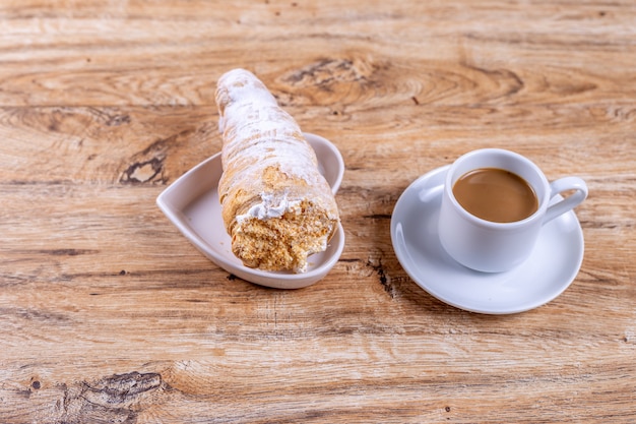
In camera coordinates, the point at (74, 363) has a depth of 553 mm.
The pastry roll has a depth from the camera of 547 mm.
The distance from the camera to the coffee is 567 mm.
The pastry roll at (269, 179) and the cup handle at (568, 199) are 179 mm apart.
